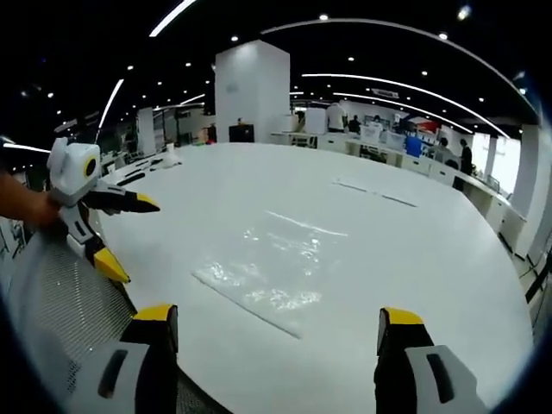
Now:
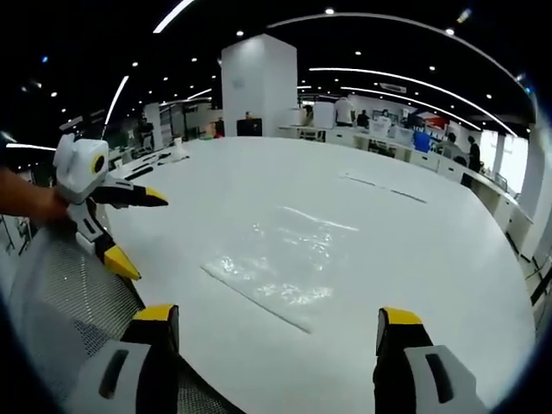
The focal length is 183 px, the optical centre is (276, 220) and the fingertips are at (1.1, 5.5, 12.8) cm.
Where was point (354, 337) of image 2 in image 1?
[344, 341]
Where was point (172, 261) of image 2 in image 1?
[164, 267]
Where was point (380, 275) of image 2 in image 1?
[370, 279]
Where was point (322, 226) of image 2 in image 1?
[312, 232]
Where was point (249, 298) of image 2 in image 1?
[238, 304]
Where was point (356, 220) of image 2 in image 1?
[347, 224]
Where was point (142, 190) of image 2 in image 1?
[134, 195]
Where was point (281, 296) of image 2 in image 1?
[270, 302]
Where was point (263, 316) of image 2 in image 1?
[253, 322]
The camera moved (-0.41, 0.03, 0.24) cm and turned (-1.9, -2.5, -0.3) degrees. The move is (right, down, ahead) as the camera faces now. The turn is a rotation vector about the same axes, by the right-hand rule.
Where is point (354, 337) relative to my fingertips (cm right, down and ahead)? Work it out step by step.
Match in image 1: (344, 341)
Lens distortion: too large to triangulate
Depth ~ 14.9 cm
Right of the camera ~ 8.1 cm
Down from the camera ~ 12.2 cm
From the fingertips = (right, down, depth) - fingertips = (8.1, 12.2, 14.9) - (1.1, 5.5, 12.8) = (7.0, 6.7, 2.1) cm
Between the fingers? no
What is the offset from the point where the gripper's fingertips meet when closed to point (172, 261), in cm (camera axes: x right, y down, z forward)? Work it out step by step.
Match in image 1: (164, 267)
Lens distortion: too large to triangulate
Depth ~ 23.8 cm
Right of the camera ~ -15.5 cm
Down from the camera ~ 6.2 cm
From the fingertips = (right, down, depth) - fingertips = (-15.5, 6.2, 23.8) - (1.1, 5.5, 12.8) = (-16.6, 0.7, 11.0) cm
Between the fingers? no
